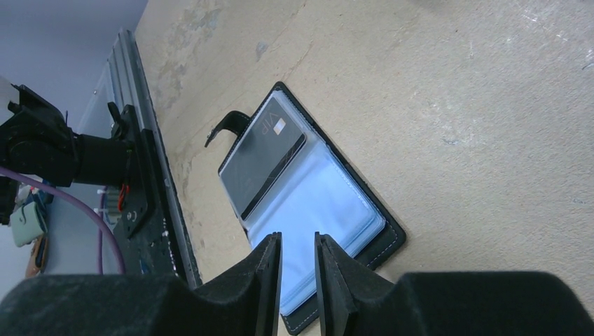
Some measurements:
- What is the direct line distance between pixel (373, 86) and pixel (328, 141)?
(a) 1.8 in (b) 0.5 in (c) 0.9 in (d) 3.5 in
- (a) 1.8 in
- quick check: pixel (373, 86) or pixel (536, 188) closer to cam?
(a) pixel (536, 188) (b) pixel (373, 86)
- (a) pixel (536, 188)
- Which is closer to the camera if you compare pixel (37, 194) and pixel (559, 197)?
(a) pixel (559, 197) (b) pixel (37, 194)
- (a) pixel (559, 197)
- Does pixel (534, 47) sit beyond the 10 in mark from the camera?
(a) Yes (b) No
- (b) No
